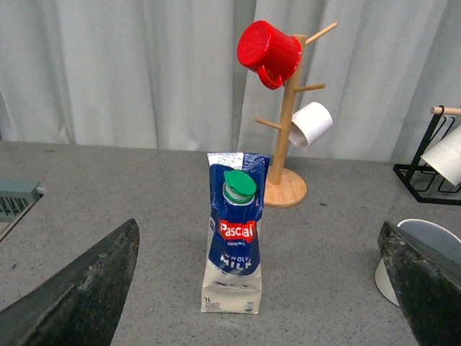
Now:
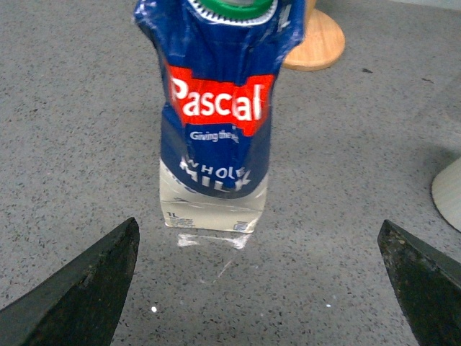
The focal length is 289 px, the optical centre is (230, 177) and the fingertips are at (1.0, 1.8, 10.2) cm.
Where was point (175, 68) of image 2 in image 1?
[222, 220]
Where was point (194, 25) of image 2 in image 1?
[228, 206]
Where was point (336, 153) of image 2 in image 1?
[308, 259]
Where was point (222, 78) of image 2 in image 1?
[238, 222]
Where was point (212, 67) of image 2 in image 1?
[234, 218]
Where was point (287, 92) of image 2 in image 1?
[272, 222]
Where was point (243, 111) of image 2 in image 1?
[246, 233]
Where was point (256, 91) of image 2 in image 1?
[250, 226]
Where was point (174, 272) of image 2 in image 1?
[209, 342]
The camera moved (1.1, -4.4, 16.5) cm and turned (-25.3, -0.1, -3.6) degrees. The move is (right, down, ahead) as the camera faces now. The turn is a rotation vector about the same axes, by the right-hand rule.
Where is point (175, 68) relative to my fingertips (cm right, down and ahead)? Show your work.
Same point in image 1: (222, 220)
Lens distortion: small
Corrected for the turn = (222, 220) rotated by (25.3, 0.1, 3.6) degrees = (224, 89)
Shift in x = 224 - 175 = 49 px
Pixels from centre = 224 - 230 = -6 px
Depth = (focal length * move right - pixels from centre * move ahead) / shift = (289 * 1.1 - (-6) * 16.5) / 49 = (317.9 - (-99)) / 49 = 416.9 / 49 = 8.5 cm
Right of the camera = (x - centre x) * depth / focal length = (175 - 230) * 8.5 / 289 = -1.6 cm
Down from the camera = (y - centre y) * depth / focal length = (68 - 177) * 8.5 / 289 = -3.2 cm
From the fingertips = (right, down, depth) - fingertips = (-1.6, -3.2, 8.5) - (1.0, 1.8, 10.2) = (-2.6, -5.0, -1.7) cm
Between the fingers? no
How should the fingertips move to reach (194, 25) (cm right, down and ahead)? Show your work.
Same point in image 1: (228, 206)
Lens distortion: small
Corrected for the turn = (228, 206) rotated by (25.3, 0.1, 3.6) degrees = (231, 74)
Shift in y = 74 - 25 = 49 px
Pixels from centre = 74 - 177 = -103 px
Depth = (focal length * move down - pixels from centre * move ahead) / shift = (289 * (-4.4) - (-103) * 16.5) / 49 = (-1271.6 - (-1699.5)) / 49 = 427.9 / 49 = 8.7 cm
Right of the camera = (x - centre x) * depth / focal length = (194 - 230) * 8.7 / 289 = -1.1 cm
Down from the camera = (y - centre y) * depth / focal length = (25 - 177) * 8.7 / 289 = -4.6 cm
From the fingertips = (right, down, depth) - fingertips = (-1.1, -4.6, 8.7) - (1.0, 1.8, 10.2) = (-2.1, -6.4, -1.5) cm
Between the fingers? no
